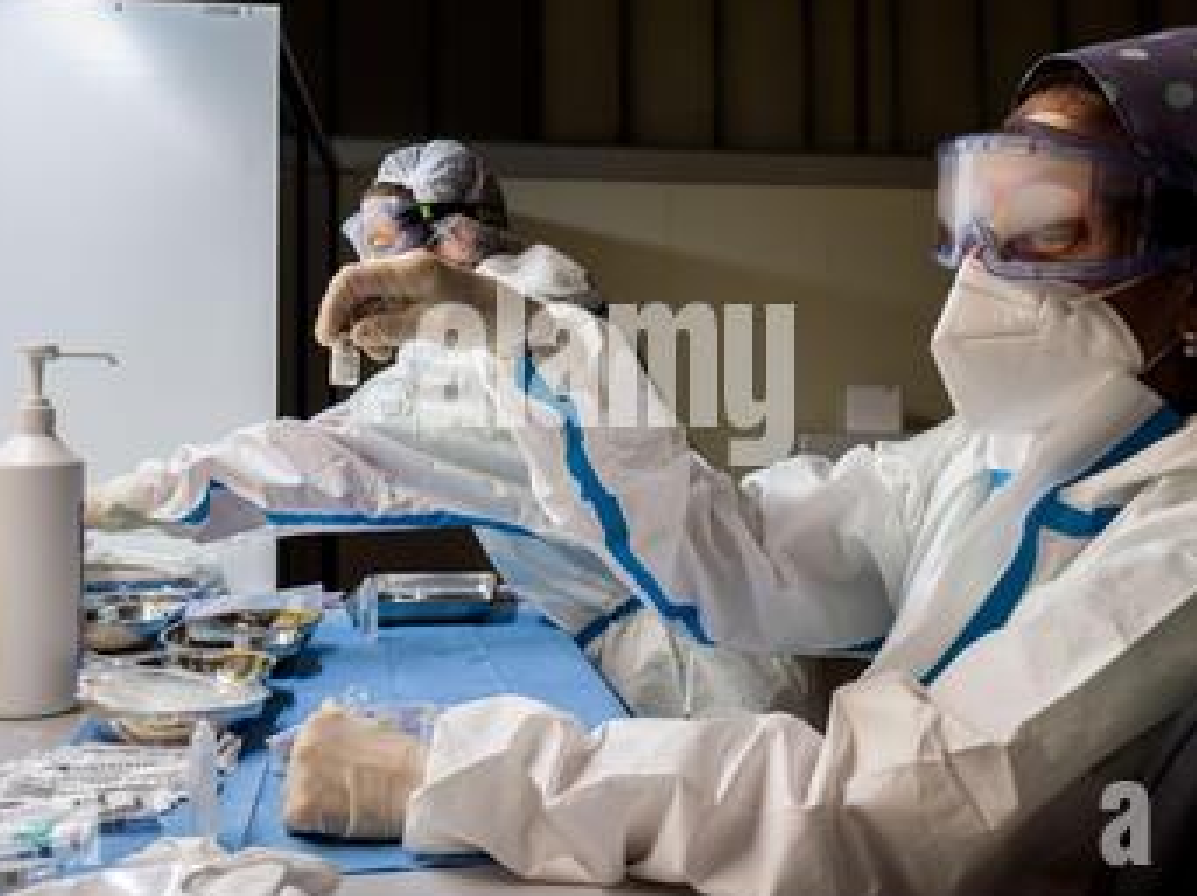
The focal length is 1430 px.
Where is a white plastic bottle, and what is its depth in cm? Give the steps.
Location: (33, 558)
Edge pixels: (26, 719), (43, 348)
Span in the image = √((43 - 26)² + (719 - 348)²) = 371 px
Actual span ≈ 24.7 cm
Distance = focal length × actual span / span in the image = 1430 × 24.7 / 371 = 95.2 cm
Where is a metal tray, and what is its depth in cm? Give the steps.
Location: (435, 600)
Edge pixels: (358, 596), (512, 600)
Span in the image = √((512 - 358)² + (600 - 596)²) = 154 px
Actual span ≈ 14.5 cm
Distance = focal length × actual span / span in the image = 1430 × 14.5 / 154 = 134.6 cm
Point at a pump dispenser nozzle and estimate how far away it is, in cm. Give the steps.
Location: (36, 383)
Edge pixels: (22, 428), (71, 351)
Span in the image = √((71 - 22)² + (428 - 351)²) = 91 px
Actual span ≈ 6.1 cm
Distance = focal length × actual span / span in the image = 1430 × 6.1 / 91 = 95.9 cm
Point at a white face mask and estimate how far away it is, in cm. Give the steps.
Location: (1027, 348)
Edge pixels: (932, 348), (1139, 348)
Span in the image = 1139 - 932 = 207 px
Actual span ≈ 14.1 cm
Distance = focal length × actual span / span in the image = 1430 × 14.1 / 207 = 97.4 cm
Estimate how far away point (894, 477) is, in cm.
119.1
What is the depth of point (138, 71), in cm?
184.4
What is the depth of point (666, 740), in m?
0.769
